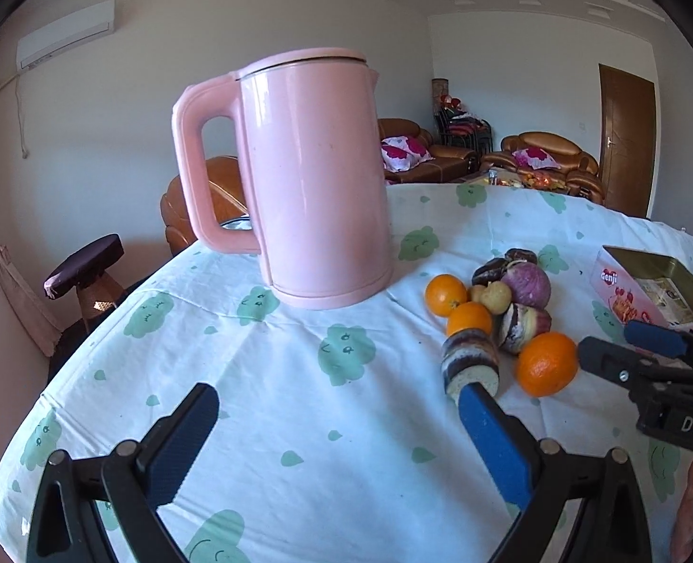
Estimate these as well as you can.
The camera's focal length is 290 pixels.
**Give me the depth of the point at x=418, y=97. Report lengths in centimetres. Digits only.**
351

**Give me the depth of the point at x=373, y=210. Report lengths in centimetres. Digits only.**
26

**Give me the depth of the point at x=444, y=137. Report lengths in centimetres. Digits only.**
366

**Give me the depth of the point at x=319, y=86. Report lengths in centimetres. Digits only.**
18

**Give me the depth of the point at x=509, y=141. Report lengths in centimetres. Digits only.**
316

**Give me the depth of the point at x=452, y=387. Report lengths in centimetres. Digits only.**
16

